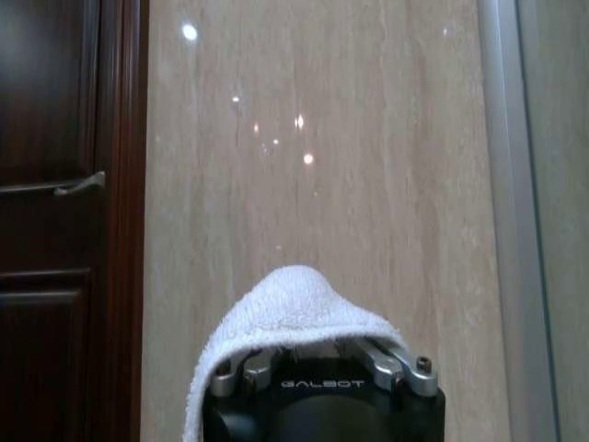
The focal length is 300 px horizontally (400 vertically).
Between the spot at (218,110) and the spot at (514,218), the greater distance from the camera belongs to the spot at (218,110).
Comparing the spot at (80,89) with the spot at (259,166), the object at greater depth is the spot at (80,89).
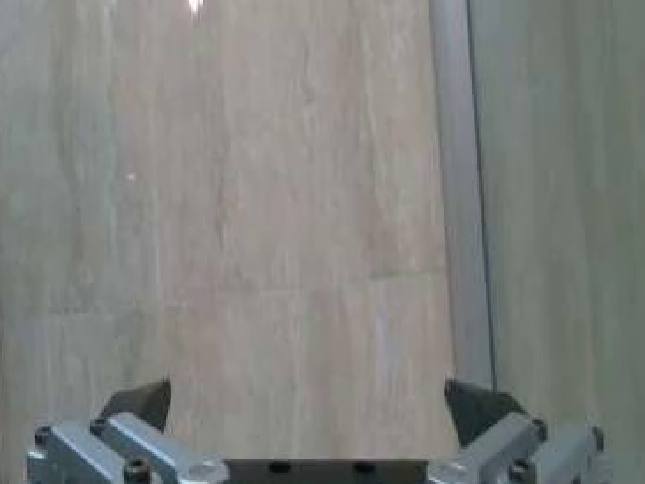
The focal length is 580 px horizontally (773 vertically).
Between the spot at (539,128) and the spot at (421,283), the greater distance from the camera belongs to the spot at (421,283).
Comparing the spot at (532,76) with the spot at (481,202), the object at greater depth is the spot at (481,202).
